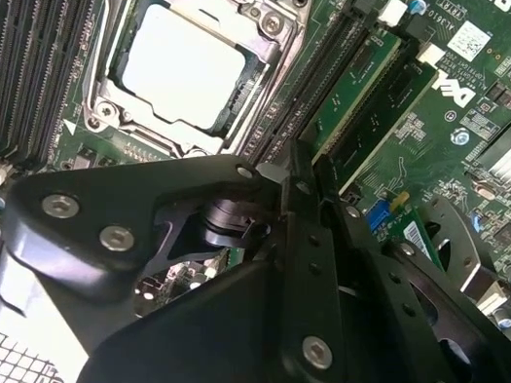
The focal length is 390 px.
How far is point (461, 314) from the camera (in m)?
0.101
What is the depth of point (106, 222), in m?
0.076
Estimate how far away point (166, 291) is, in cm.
23.5
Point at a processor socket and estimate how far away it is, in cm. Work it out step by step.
Location: (185, 55)
Edges: (99, 31), (279, 83)
Span in the image = √((279 - 99)² + (83 - 31)²) = 187 px
True span ≈ 7.7 cm
Distance = focal length · true span / span in the image = 390 · 7.7 / 187 = 16.1 cm
